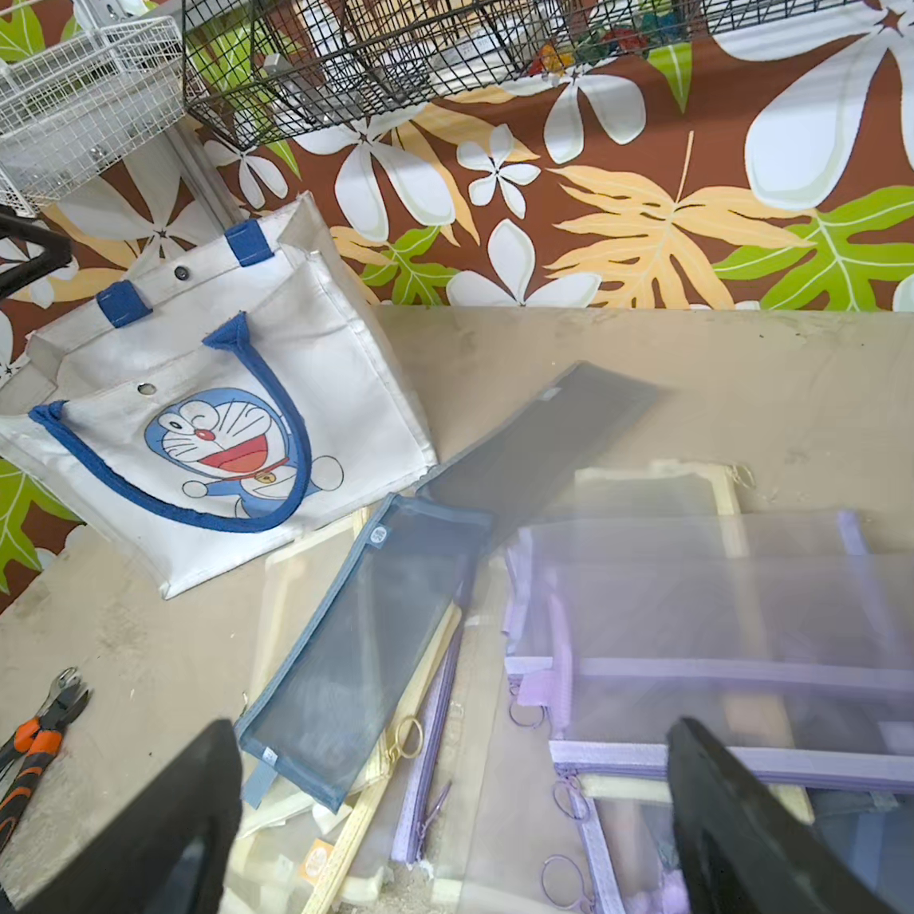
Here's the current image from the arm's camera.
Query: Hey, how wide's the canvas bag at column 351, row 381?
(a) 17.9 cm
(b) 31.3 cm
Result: b
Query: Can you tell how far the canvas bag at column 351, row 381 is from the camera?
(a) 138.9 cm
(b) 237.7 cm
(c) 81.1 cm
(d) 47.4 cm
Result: d
